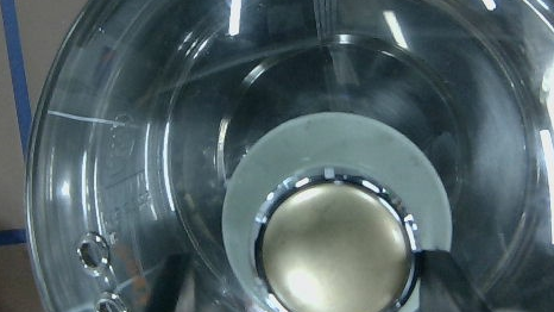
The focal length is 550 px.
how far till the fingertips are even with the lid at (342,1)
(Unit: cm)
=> approx. 7.1 cm
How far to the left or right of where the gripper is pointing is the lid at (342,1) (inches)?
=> right: 0.8 in
